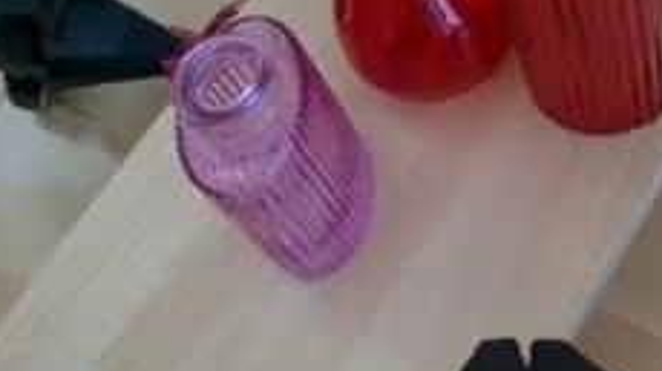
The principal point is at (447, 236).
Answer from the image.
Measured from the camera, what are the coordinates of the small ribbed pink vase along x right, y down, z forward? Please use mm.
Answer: (-52, -25, 284)
